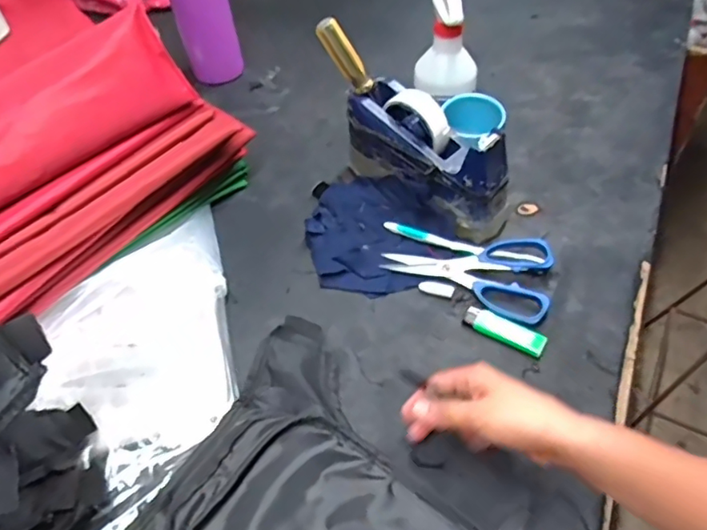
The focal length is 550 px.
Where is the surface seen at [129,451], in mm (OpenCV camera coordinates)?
(-194, 162, 486)

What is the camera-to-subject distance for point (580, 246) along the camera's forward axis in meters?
0.602

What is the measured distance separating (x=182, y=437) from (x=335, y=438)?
5.62 inches

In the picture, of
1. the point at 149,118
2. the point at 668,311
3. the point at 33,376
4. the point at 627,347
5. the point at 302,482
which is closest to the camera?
the point at 33,376

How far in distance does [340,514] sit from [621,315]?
13.30 inches

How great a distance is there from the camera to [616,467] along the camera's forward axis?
0.359 meters

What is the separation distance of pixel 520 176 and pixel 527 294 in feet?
0.636

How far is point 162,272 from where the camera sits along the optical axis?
584 millimetres

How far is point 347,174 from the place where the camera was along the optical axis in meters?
0.697

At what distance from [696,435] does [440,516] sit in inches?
39.62

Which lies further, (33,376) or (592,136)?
(592,136)

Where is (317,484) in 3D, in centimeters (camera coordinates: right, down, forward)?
(-2.7, 16.9, 42.5)

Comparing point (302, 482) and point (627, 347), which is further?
point (627, 347)

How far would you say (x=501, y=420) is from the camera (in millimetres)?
387

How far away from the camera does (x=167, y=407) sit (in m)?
0.510

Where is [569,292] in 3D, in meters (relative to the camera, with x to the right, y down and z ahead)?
(0.227, 0.029, 0.568)

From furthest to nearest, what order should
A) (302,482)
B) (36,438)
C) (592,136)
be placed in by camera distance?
(592,136) > (36,438) > (302,482)

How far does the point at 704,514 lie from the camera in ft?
1.108

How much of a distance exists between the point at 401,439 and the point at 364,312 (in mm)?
141

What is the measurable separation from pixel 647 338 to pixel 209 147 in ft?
4.486

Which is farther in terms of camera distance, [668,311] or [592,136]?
[668,311]

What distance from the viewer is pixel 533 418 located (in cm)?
37.9

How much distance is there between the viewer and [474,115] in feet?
2.125
